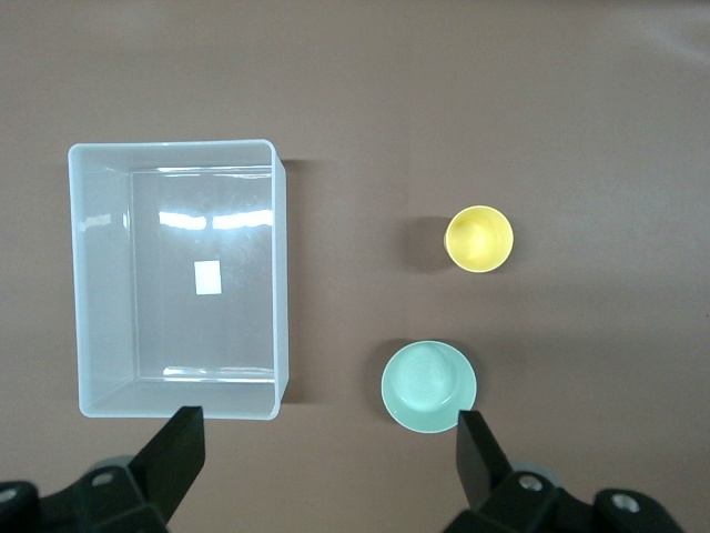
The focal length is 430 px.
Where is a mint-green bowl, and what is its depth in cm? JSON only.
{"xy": [428, 386], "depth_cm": 58.7}
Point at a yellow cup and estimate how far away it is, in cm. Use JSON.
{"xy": [480, 239], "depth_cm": 57.1}
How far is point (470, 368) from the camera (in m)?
0.569
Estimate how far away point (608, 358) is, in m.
0.576
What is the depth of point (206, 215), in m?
0.589
